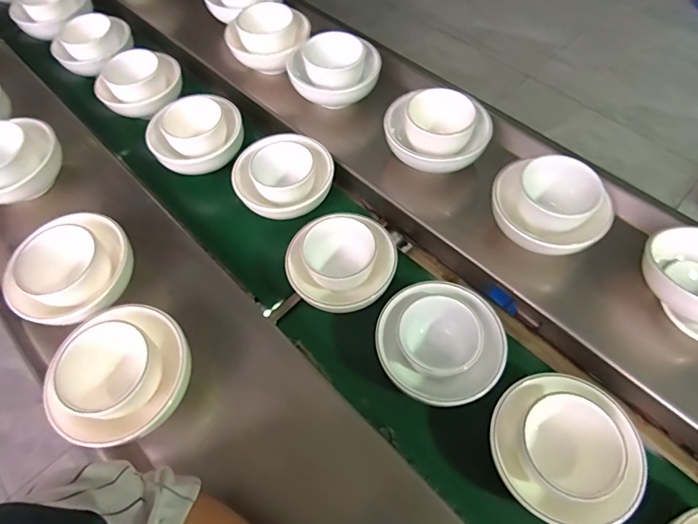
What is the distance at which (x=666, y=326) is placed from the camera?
450 millimetres

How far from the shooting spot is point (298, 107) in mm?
632

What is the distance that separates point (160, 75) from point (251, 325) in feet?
1.295

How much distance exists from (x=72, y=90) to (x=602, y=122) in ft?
5.923

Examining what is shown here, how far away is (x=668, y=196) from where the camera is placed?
1599 millimetres

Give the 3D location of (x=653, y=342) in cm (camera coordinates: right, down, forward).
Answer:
(31.8, 8.4, 46.5)

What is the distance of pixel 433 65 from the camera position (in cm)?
196.0

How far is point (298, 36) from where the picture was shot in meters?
0.611

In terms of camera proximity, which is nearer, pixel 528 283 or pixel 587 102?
pixel 528 283

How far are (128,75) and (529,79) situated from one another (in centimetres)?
177.4

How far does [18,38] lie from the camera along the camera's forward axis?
77.8 cm

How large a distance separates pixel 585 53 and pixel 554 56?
0.133 metres

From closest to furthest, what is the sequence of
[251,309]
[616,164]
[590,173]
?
1. [590,173]
2. [251,309]
3. [616,164]

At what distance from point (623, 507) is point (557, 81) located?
1.958 metres

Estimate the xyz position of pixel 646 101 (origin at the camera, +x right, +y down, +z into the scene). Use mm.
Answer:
(1215, -654, 1816)

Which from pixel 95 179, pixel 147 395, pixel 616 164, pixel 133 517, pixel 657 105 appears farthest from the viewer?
pixel 657 105

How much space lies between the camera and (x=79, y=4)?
0.736 metres

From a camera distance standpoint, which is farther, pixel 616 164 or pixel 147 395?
pixel 616 164

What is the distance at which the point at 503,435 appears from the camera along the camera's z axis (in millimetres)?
400

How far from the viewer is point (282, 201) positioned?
517 millimetres

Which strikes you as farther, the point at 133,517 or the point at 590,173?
the point at 590,173

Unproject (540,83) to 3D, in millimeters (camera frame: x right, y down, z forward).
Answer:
(815, -759, 1895)

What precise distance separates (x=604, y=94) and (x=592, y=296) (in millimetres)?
1727
